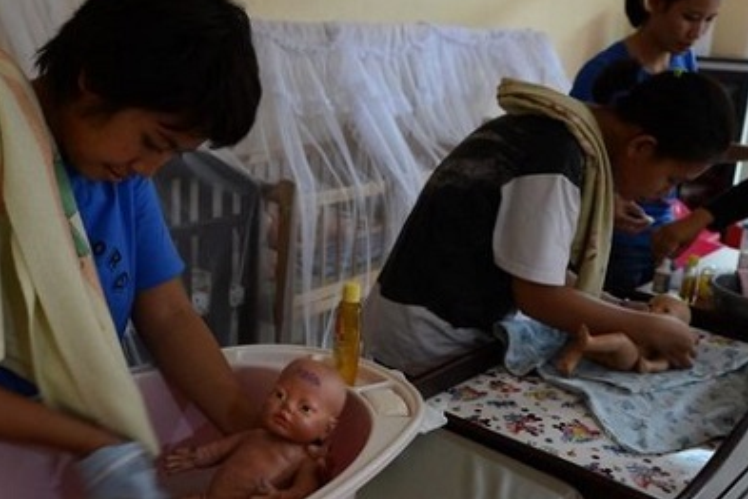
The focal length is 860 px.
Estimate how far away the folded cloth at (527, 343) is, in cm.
154.2
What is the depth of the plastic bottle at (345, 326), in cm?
126.7
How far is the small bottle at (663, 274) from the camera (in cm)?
207.4
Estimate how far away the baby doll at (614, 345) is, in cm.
149.5
